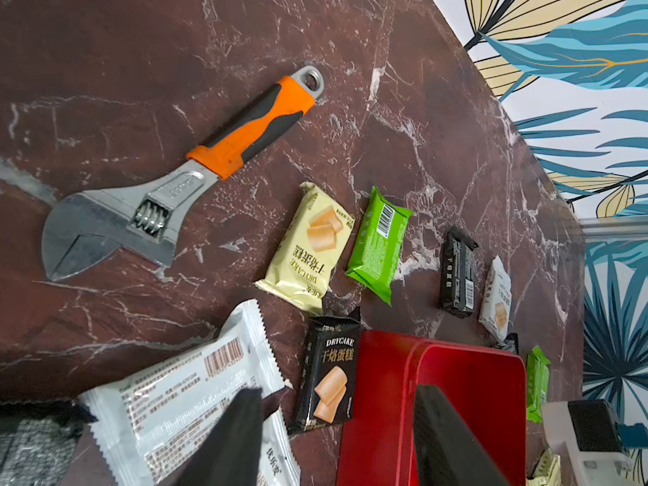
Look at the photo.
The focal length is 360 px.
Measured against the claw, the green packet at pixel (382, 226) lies right.
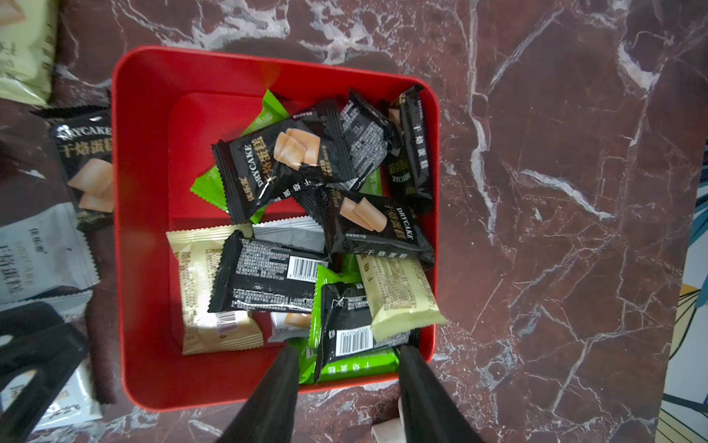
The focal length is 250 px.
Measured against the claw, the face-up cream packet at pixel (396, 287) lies right.
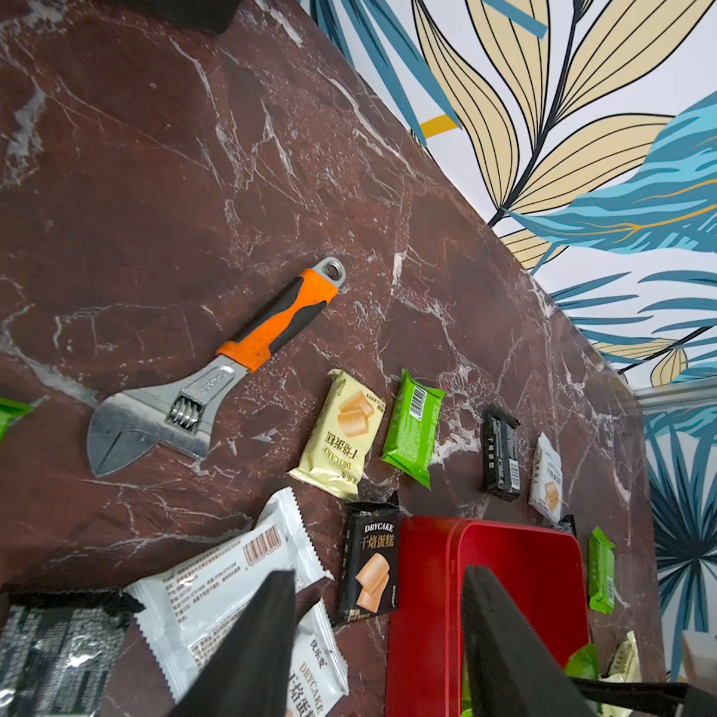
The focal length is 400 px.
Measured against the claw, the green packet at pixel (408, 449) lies right.
